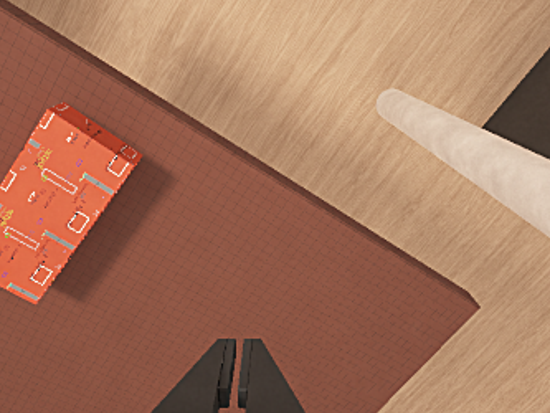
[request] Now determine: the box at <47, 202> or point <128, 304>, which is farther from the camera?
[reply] point <128, 304>
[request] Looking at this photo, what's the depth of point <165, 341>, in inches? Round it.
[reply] 16 inches
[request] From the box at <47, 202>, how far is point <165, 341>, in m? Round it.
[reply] 0.17 meters
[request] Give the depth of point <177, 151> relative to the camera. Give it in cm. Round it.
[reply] 33 centimeters
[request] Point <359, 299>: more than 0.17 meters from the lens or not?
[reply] yes
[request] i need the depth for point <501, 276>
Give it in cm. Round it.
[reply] 154 centimeters
